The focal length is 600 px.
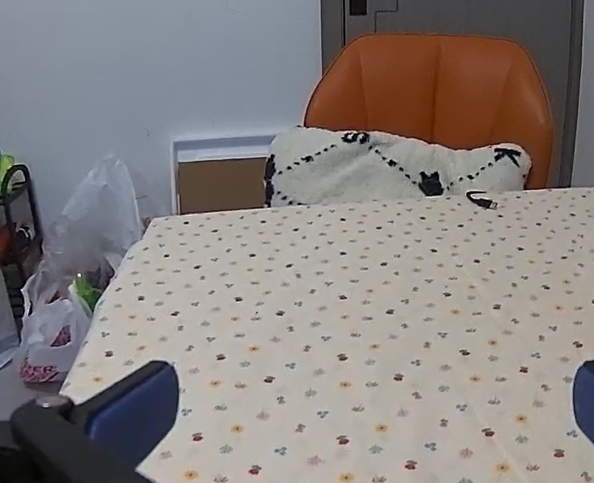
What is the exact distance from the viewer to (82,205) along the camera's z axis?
5.535 ft

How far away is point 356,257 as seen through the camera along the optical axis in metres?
0.58

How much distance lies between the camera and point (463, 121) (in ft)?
3.71

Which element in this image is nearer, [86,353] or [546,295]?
[86,353]

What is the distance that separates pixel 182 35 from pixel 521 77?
1.14m

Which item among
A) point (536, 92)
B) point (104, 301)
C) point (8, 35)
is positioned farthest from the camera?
point (8, 35)

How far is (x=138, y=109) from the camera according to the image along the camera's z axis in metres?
1.88

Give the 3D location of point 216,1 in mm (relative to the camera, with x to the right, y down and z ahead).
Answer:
(-265, -743, 1758)

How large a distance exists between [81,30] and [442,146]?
1288 millimetres

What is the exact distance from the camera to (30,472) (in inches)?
3.42

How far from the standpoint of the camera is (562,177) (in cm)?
203.8

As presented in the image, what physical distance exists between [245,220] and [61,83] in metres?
1.43

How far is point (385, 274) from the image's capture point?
551 mm

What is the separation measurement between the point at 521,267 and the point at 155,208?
1462 mm

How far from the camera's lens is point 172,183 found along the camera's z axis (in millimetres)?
1965

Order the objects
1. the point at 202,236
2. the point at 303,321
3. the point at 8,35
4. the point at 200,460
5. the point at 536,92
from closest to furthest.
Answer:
the point at 200,460, the point at 303,321, the point at 202,236, the point at 536,92, the point at 8,35

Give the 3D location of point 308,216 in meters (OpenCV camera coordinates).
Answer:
(0.013, -0.028, 0.689)

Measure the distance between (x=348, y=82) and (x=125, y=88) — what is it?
3.196ft

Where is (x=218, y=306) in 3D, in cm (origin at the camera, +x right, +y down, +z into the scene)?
(-6.8, 5.5, 51.2)

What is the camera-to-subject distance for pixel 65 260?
175.2cm

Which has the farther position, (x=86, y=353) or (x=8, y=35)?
(x=8, y=35)

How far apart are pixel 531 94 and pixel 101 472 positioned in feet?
3.62

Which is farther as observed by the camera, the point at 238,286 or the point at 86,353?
the point at 238,286
